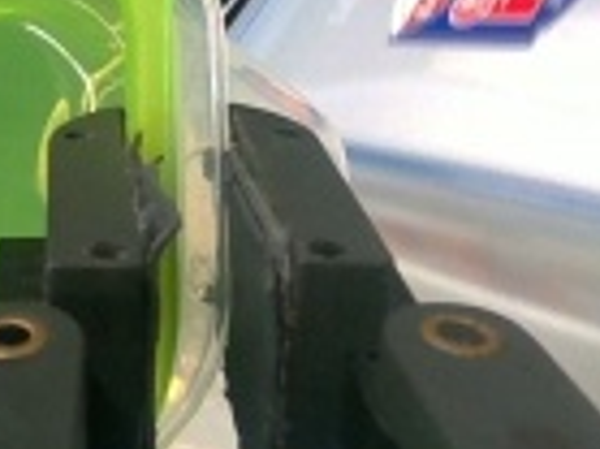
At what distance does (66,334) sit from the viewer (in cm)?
7.6

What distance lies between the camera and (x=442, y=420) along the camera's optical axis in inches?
2.76

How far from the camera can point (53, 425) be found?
6.6 cm

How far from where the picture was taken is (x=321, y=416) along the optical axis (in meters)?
0.088

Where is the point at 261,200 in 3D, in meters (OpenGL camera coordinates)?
(-0.004, 0.002, -0.095)

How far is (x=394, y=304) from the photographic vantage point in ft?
0.286

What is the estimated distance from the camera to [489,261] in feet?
0.731

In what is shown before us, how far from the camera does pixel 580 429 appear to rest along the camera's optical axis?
71 mm

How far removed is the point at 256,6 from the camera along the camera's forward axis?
0.988ft

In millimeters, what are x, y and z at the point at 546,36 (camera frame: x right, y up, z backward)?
(51, 41, -213)

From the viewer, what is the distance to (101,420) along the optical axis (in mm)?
85

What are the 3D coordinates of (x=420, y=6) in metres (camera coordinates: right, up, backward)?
(0.029, 0.055, -0.245)

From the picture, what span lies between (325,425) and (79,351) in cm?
2.5

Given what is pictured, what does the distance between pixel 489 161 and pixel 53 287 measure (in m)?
0.139

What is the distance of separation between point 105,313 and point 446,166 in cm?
14.0
